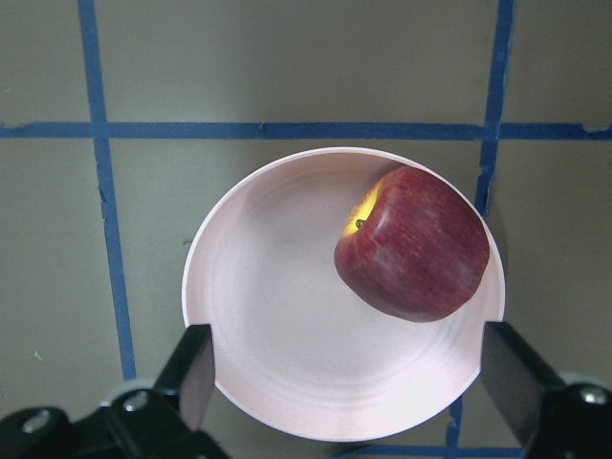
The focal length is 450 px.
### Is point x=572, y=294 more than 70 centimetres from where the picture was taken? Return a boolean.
False

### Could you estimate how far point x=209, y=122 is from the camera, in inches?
~10.7 inches

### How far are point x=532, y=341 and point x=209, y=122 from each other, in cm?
~26.0 centimetres

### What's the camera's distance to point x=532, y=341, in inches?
~12.1 inches

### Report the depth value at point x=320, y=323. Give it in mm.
~304 millimetres

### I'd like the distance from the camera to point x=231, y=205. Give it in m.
~0.264 metres

